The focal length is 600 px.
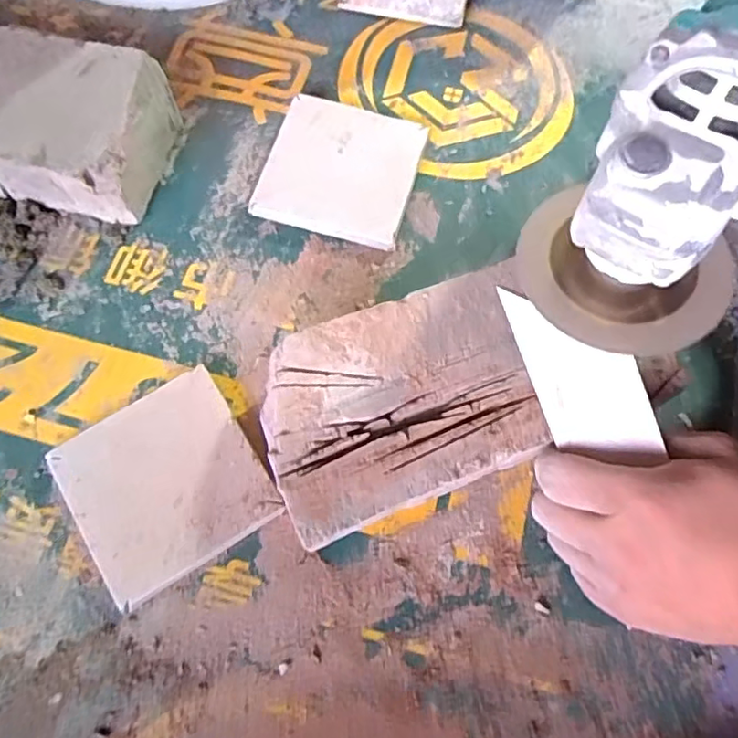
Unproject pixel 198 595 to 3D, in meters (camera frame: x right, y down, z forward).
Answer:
(-0.090, 0.120, 0.317)

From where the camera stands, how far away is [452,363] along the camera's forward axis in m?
0.315

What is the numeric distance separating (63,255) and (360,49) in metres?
0.262

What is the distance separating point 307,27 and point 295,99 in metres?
0.082

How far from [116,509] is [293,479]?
0.107 metres

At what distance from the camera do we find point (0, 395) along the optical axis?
35.0 centimetres

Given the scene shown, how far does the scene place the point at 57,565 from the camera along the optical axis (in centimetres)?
32.2

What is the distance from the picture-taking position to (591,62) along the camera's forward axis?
1.473 feet

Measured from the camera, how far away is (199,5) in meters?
0.466

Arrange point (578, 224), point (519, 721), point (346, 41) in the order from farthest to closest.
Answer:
point (346, 41)
point (519, 721)
point (578, 224)

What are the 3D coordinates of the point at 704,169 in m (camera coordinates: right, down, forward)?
(0.128, -0.076, 0.228)

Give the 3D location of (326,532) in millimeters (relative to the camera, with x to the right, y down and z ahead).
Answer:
(-20, 79, 288)

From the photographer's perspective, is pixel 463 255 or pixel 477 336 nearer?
pixel 477 336

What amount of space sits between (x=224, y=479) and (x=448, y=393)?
0.434 feet

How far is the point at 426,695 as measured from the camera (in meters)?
0.303

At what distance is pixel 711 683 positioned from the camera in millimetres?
304

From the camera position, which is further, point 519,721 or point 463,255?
point 463,255

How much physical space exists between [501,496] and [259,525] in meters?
0.136

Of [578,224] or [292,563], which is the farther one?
[292,563]

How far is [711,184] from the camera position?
0.228m

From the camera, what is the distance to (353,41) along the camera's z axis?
0.452m

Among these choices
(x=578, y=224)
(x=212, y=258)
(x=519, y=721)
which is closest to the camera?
(x=578, y=224)

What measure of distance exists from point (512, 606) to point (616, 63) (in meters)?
0.395
